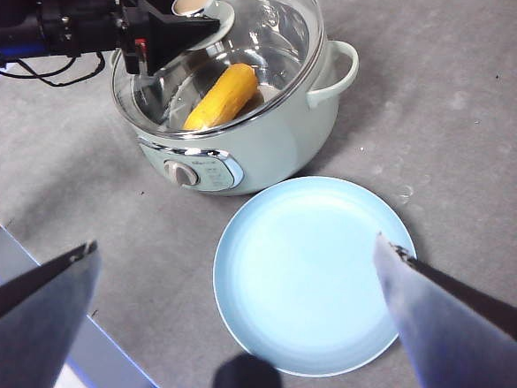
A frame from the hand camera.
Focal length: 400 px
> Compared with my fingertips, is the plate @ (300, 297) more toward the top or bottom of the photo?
The plate @ (300, 297) is closer to the bottom edge than the fingertips.
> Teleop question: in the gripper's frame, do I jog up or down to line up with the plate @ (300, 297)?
Go down.
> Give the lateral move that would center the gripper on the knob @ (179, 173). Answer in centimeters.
About 6.5 cm left.
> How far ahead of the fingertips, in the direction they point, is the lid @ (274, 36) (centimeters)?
The lid @ (274, 36): 40.7 cm.
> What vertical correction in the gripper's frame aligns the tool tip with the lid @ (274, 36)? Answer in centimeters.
Shift 5.3 cm up.
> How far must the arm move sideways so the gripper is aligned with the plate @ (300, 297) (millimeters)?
60 mm right.
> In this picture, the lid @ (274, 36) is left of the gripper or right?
Right, judging by the image.
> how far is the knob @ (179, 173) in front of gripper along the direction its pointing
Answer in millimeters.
Roughly 282 mm.
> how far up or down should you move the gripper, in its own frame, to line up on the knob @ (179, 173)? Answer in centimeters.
Shift 8.1 cm down.
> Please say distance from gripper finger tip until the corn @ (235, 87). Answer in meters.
My estimate: 0.353 m.
